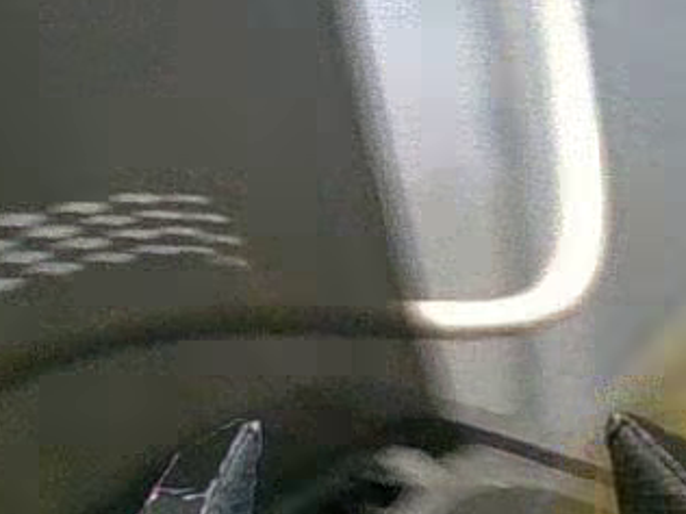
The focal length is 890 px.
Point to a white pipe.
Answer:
(559, 100)

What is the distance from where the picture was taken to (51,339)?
0.278 meters

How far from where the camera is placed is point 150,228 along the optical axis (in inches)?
11.99

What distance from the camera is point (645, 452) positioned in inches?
3.71

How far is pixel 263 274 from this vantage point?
34.2 centimetres

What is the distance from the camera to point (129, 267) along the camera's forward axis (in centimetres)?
29.8

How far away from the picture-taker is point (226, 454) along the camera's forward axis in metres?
0.095

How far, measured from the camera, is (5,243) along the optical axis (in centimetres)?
26.9
